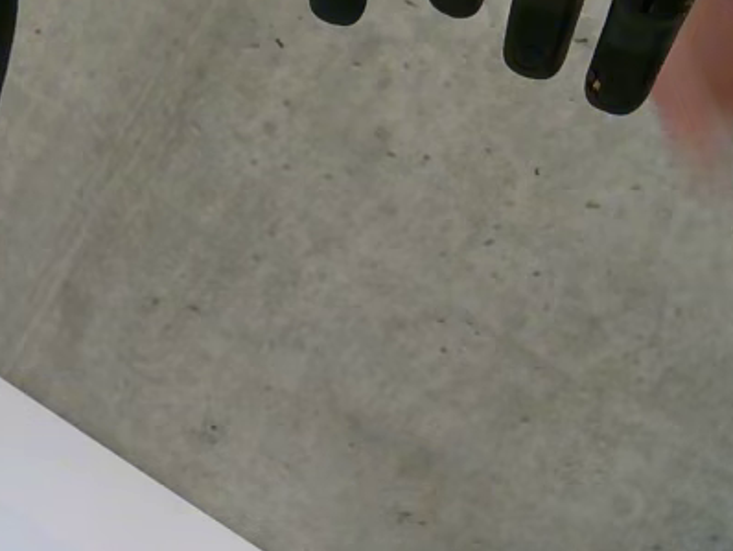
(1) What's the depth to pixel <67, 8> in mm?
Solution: Estimated at 678 millimeters.
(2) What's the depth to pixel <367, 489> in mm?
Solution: Estimated at 697 millimeters.
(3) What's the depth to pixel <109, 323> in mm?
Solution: Estimated at 699 millimeters.
